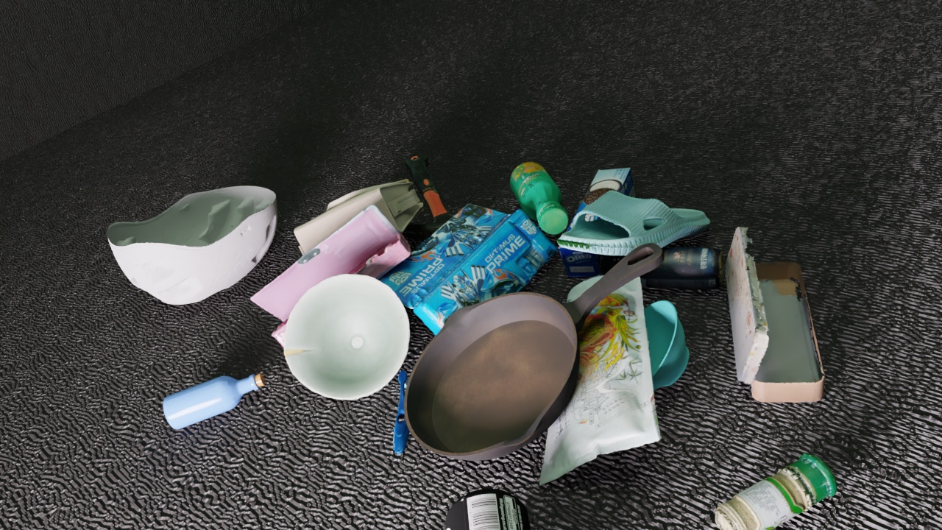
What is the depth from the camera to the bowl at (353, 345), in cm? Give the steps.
Edge pixels: (283, 337), (410, 337)
Real size across the line of sight ≈ 17.6 cm
Size in the image = 410 - 283 = 127 px
Focal length ≈ 680 px
Distance = focal length × real size / size in the image = 680 × 17.6 / 127 = 94.2 cm
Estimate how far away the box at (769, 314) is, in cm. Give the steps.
Edge pixels: (746, 227), (768, 402)
Real size across the line of sight ≈ 20.5 cm
Size in the image = √((768 - 746)² + (402 - 227)²) = 176 px
Distance = focal length × real size / size in the image = 680 × 20.5 / 176 = 79.2 cm
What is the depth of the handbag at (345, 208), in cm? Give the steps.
Edge pixels: (294, 232), (423, 203)
Real size across the line of sight ≈ 22.5 cm
Size in the image = √((423 - 294)² + (232 - 203)²) = 132 px
Distance = focal length × real size / size in the image = 680 × 22.5 / 132 = 115.9 cm
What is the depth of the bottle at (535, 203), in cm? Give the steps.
Edge pixels: (518, 165), (562, 232)
Real size across the line of sight ≈ 13.0 cm
Size in the image = √((562 - 518)² + (232 - 165)²) = 80 px
Distance = focal length × real size / size in the image = 680 × 13.0 / 80 = 110.5 cm
